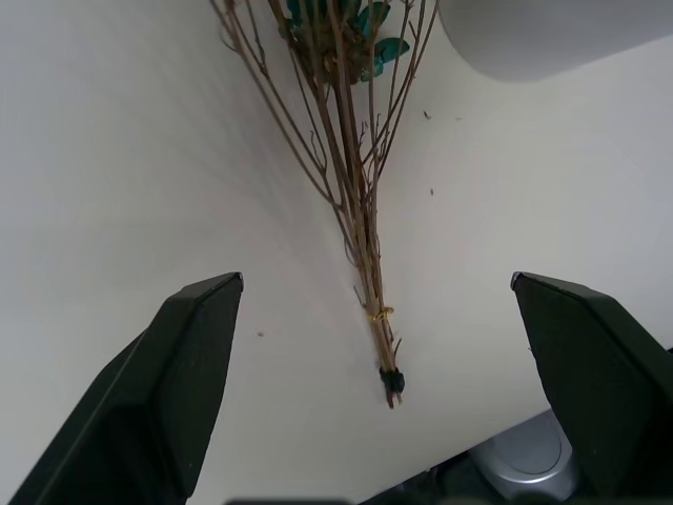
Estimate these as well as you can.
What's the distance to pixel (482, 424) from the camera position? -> 218 millimetres.
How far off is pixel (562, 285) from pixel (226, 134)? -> 142 millimetres.
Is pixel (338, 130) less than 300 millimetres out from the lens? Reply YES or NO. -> YES.
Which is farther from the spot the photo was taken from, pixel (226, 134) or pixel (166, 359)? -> Pixel (226, 134).
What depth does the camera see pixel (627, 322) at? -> 71 millimetres.
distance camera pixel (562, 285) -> 87 millimetres.
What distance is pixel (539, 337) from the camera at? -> 92 millimetres.
